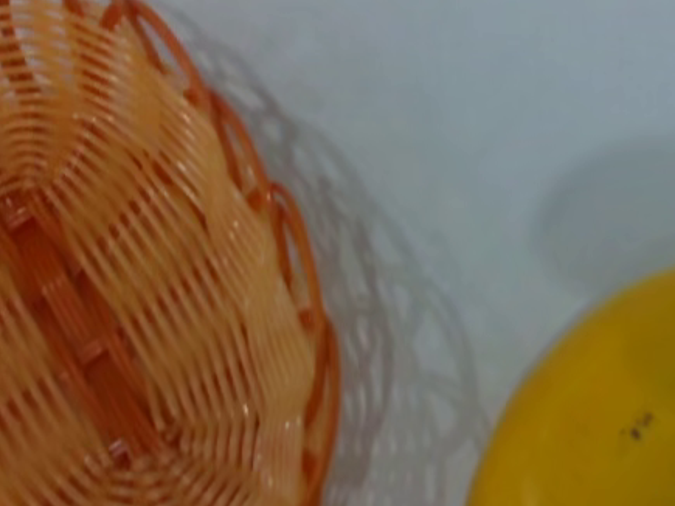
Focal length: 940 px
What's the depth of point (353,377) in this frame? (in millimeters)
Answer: 222
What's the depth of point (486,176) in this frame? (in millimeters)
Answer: 230
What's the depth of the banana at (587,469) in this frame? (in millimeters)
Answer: 179
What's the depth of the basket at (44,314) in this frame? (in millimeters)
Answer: 235
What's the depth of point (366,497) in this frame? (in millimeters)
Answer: 211
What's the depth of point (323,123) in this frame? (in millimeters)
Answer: 243
